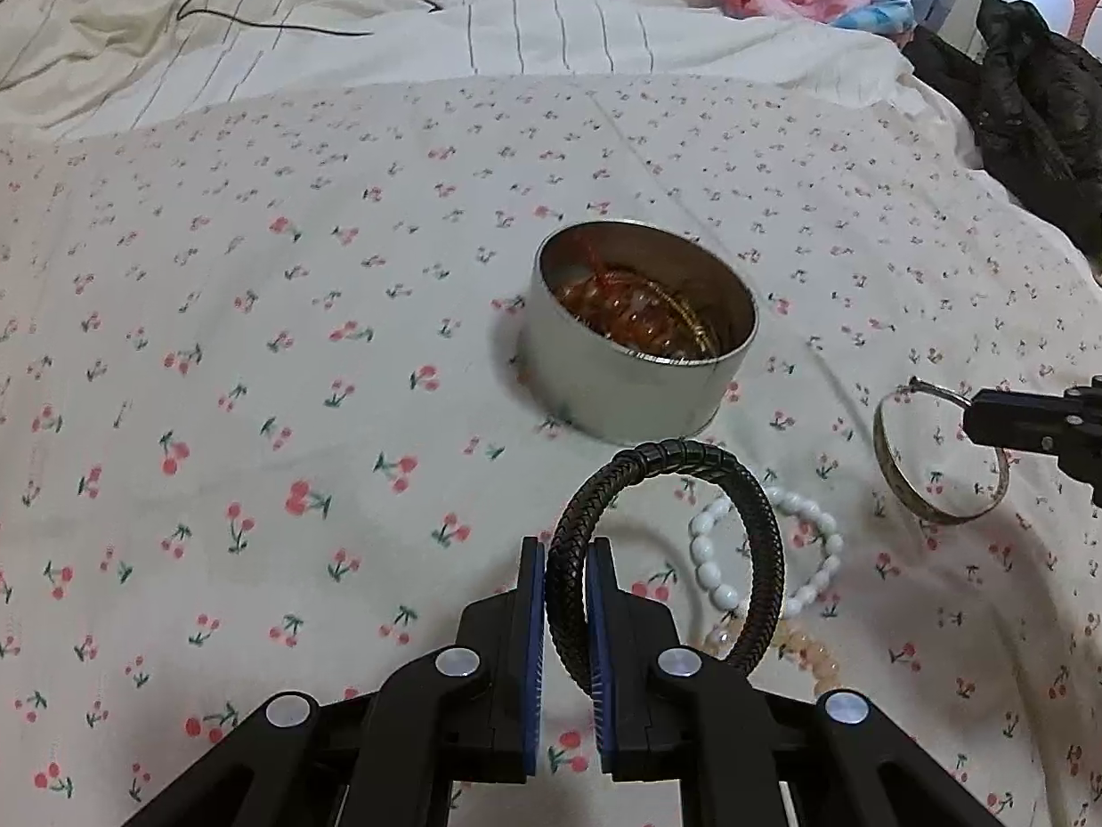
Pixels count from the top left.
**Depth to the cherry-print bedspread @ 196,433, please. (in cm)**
18.4 cm

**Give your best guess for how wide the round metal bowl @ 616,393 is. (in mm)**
86 mm

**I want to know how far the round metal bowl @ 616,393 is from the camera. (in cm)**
20.4 cm

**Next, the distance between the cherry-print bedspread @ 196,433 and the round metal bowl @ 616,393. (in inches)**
6.6 in

